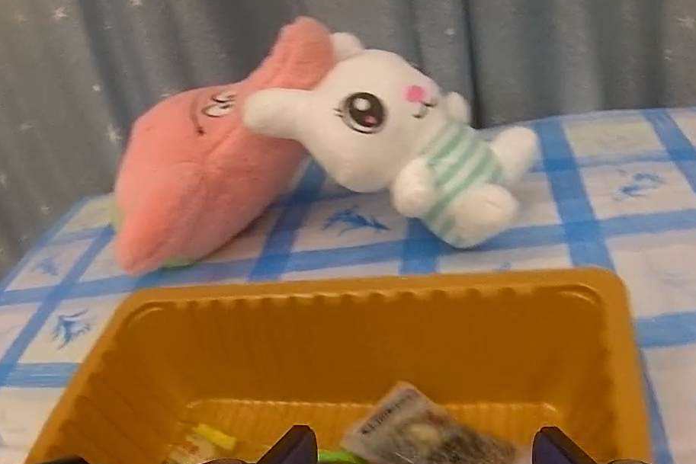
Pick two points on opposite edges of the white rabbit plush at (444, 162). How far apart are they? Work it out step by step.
Actual span ≈ 14.9 cm
Edges: (313, 89), (518, 203)
Apparent span = sqrt((518 - 313)^2 + (203 - 89)^2) = 235 px
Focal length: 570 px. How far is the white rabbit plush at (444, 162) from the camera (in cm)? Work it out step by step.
Distance = focal length * actual span / apparent span = 570 * 14.9 / 235 = 36.1 cm
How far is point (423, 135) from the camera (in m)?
0.35
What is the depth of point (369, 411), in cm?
29.1
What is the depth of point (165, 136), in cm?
38.8
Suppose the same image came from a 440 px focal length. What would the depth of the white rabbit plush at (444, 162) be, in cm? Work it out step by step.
Distance = focal length * actual span / apparent span = 440 * 14.9 / 235 = 27.9 cm
